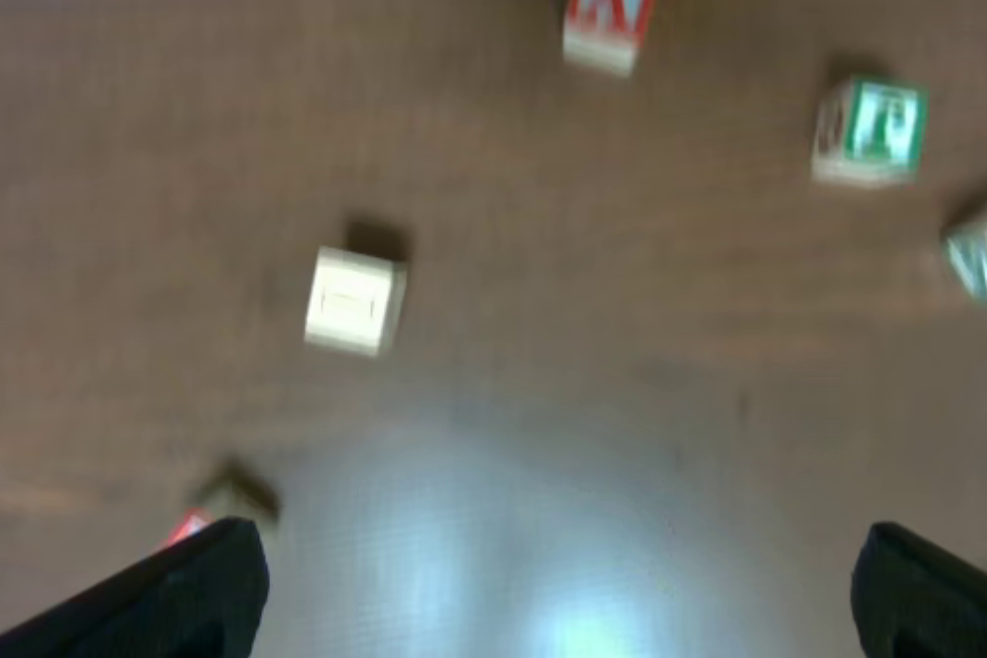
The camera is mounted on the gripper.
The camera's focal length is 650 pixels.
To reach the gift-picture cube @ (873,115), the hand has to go right.
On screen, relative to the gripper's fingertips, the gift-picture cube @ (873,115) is higher.
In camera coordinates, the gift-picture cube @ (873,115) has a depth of 24.6 centimetres.
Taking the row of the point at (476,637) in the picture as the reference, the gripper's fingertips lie above it.
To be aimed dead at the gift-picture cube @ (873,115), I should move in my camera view up.
